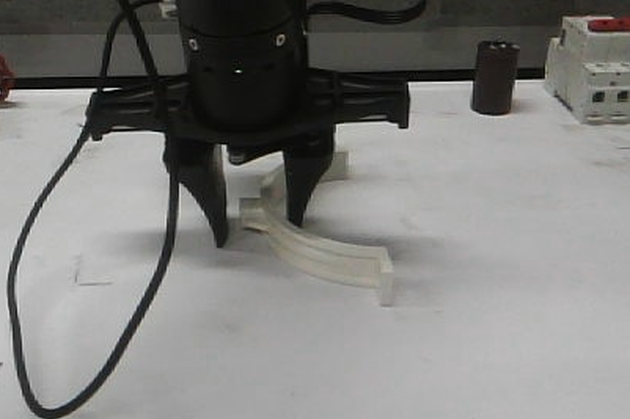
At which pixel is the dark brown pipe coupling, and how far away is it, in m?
(497, 61), 0.574 m
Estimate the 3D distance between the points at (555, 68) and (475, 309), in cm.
30.1
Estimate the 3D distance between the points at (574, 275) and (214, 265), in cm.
18.9
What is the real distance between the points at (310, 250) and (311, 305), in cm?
3.0
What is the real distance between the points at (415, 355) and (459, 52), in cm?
36.8
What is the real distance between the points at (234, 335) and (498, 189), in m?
0.217
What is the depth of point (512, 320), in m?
0.372
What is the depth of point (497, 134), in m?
0.568
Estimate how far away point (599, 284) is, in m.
0.396
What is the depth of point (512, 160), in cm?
52.8
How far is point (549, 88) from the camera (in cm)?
62.4
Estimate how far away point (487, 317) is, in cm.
37.4
